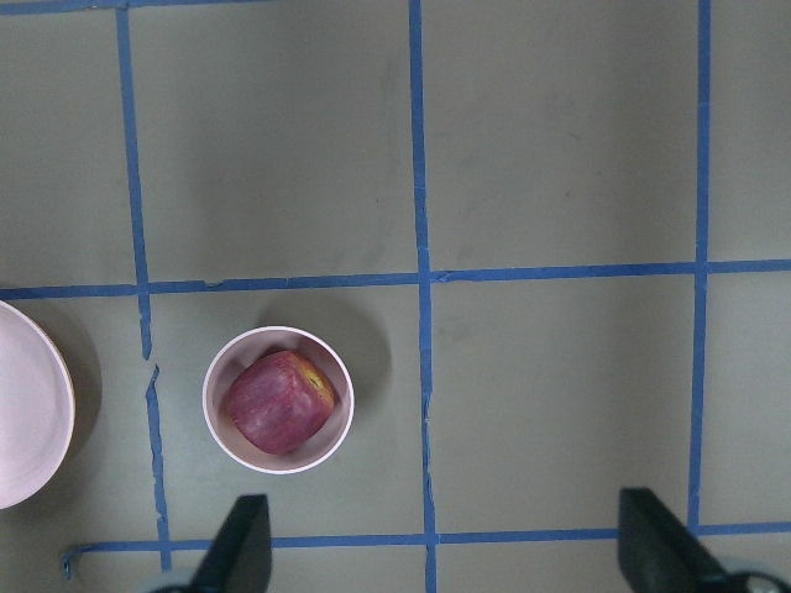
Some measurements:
### how wide is the bowl at pixel (256,342), more than 72 mm? Answer yes or no.
yes

### Determine the distance from the bowl at pixel (256,342) to the apple at pixel (278,402). [mm]
roughly 58 mm

### Would you mind estimating how wide the apple is (mm)?
roughly 79 mm

